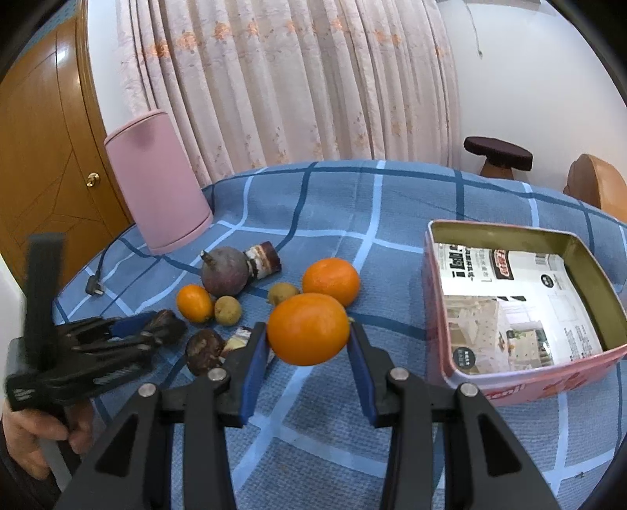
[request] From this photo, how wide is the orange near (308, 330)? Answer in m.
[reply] ~0.039 metres
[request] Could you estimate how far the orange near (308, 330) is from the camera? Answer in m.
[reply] ~0.103 metres
